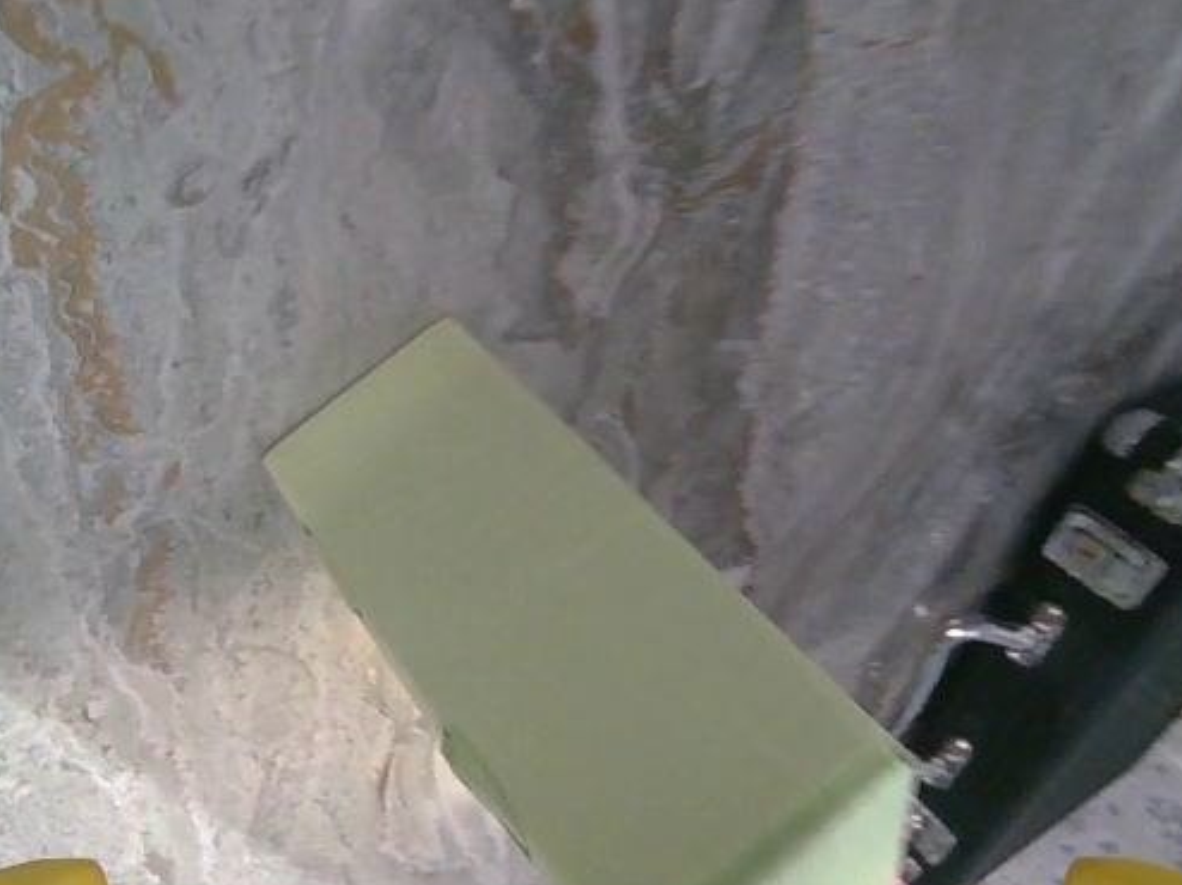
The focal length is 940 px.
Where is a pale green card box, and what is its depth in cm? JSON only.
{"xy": [697, 790], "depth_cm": 10.6}
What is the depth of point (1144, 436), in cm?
35.0
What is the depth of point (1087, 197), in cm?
25.4
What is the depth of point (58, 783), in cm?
17.9
